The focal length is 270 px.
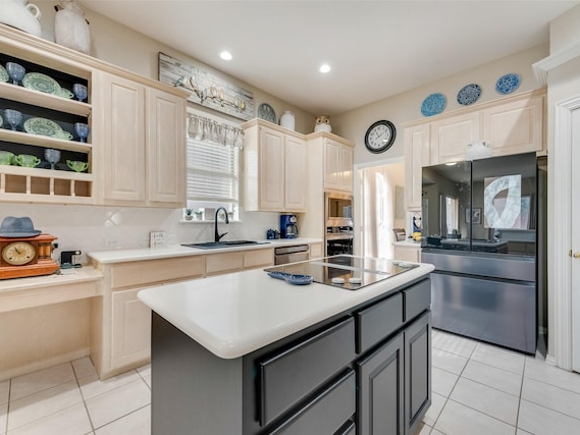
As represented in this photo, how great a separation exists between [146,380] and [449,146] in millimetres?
3772

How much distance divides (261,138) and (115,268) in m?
2.28

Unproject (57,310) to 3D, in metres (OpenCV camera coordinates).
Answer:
(-1.97, 0.78, 2.32)

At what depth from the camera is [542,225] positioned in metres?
2.75

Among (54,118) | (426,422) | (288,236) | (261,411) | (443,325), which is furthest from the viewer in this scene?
(288,236)

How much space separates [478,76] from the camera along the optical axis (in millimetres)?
3373

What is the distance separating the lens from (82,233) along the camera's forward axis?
239 cm

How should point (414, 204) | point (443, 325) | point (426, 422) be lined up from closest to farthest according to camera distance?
1. point (426, 422)
2. point (443, 325)
3. point (414, 204)

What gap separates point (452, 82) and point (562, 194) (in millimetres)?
2095

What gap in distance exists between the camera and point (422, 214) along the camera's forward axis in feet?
9.90

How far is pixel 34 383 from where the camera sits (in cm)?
205

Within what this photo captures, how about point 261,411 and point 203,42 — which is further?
point 203,42

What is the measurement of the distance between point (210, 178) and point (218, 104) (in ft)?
3.06

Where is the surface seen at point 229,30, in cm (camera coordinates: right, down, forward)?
(-61, -189, 275)

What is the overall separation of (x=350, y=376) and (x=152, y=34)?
3491mm

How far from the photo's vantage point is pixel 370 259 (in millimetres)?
1879

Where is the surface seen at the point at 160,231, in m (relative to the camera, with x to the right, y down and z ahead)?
(-1.36, 0.15, 2.88)

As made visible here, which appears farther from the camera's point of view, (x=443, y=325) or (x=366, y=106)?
(x=366, y=106)

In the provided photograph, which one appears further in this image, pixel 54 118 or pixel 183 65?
pixel 183 65

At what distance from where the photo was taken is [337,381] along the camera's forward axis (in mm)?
963

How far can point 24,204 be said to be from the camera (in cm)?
213

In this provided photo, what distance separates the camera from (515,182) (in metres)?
2.45

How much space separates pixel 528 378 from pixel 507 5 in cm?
313
